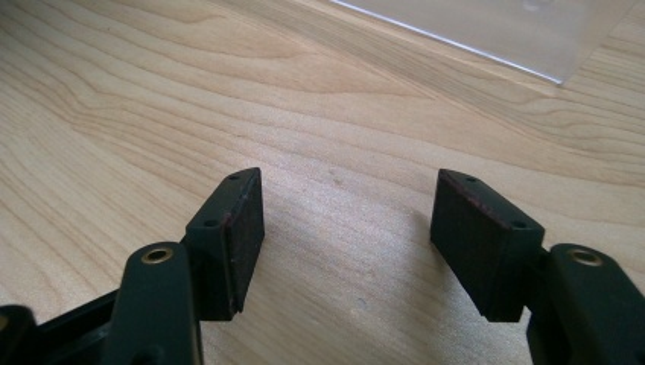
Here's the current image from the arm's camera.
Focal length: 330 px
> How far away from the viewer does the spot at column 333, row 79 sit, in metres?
0.154
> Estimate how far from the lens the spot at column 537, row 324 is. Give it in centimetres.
6.6
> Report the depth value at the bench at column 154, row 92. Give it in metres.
0.151
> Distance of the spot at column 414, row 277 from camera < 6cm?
no
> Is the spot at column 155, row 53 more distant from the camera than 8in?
no
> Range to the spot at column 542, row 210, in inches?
4.9
